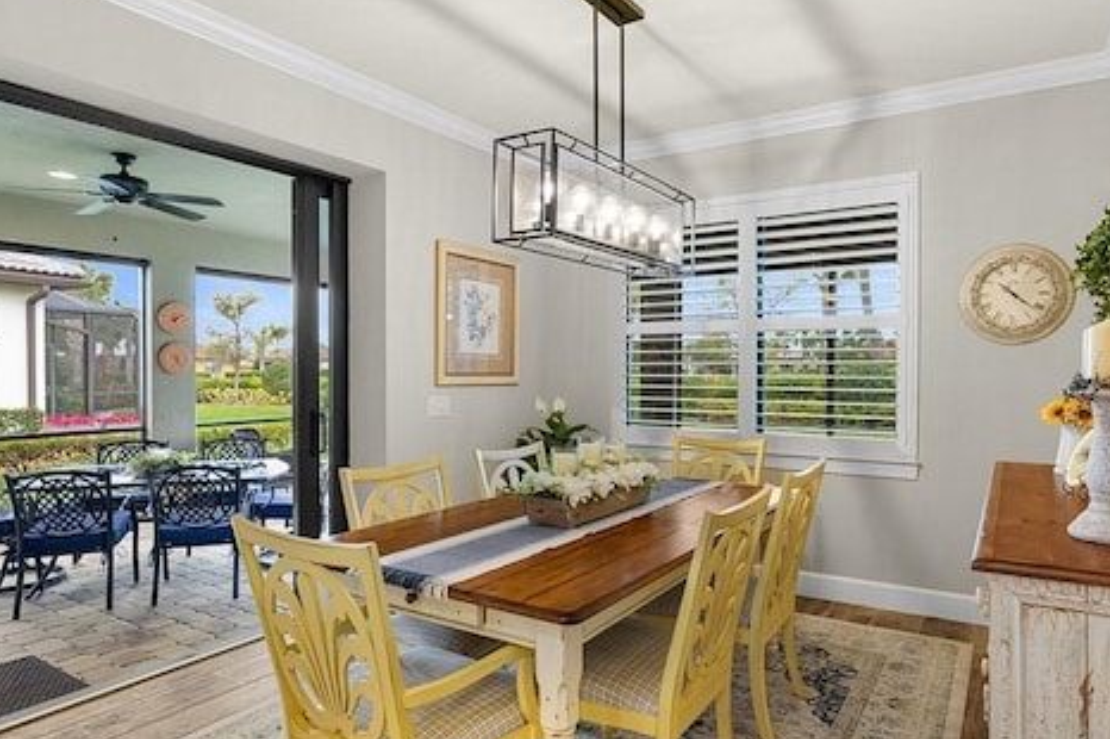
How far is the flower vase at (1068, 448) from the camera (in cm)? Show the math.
Opposite edges: (1071, 424), (1062, 476)
Actual size ≈ 18.1 cm
Size in pixels = √((1071 − 1062)² + (476 − 424)²) = 53 px
Focal length ≈ 730 px
Depth = focal length × actual size / size in pixels = 730 × 18.1 / 53 = 249.3 cm
